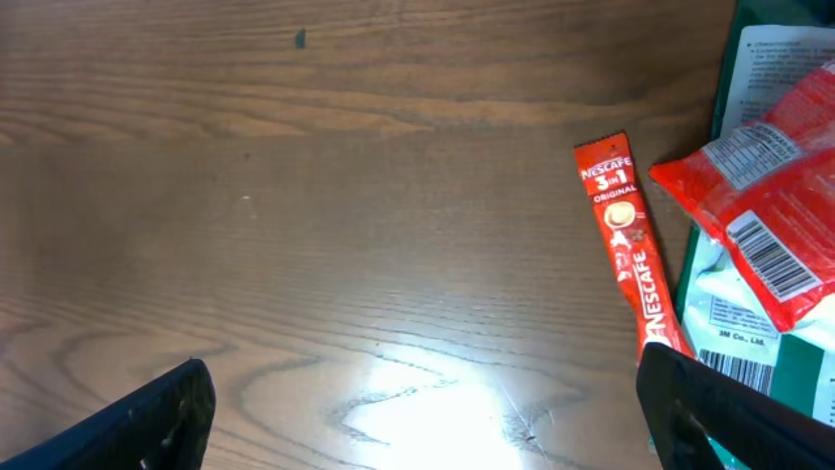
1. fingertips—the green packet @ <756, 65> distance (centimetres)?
~29 centimetres
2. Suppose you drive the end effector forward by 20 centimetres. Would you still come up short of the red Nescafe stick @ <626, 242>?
No
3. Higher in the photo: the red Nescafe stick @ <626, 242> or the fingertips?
The red Nescafe stick @ <626, 242>
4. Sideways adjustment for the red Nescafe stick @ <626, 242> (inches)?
Right 5 inches
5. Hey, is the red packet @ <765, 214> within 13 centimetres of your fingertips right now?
No
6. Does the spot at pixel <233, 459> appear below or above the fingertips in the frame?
Below
